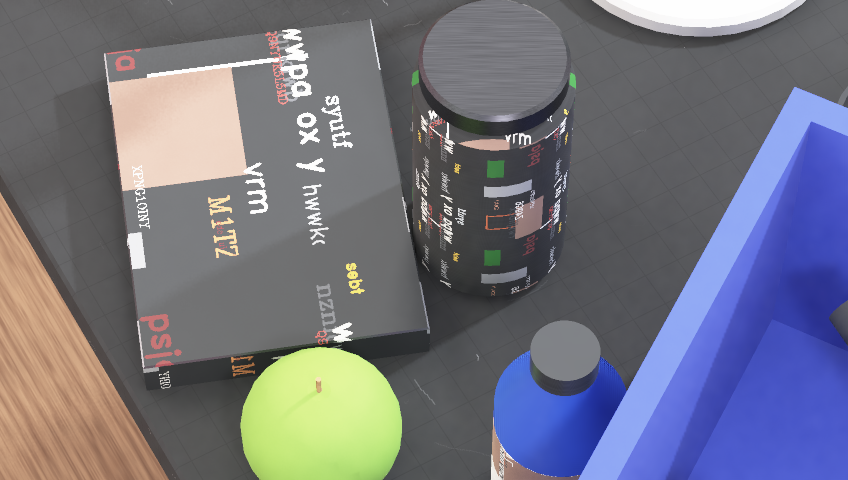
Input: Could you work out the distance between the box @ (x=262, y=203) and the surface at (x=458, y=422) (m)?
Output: 0.15 m
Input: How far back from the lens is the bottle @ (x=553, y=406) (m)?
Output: 1.22 m
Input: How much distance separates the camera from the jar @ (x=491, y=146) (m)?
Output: 1.28 m
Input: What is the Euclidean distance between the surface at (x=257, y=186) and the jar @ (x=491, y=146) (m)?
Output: 0.17 m
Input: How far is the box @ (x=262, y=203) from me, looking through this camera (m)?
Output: 1.40 m
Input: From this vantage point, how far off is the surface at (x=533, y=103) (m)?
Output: 1.27 m
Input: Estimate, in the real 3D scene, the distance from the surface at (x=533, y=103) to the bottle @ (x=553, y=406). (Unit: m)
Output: 0.14 m
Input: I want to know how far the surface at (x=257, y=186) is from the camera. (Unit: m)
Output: 1.40 m
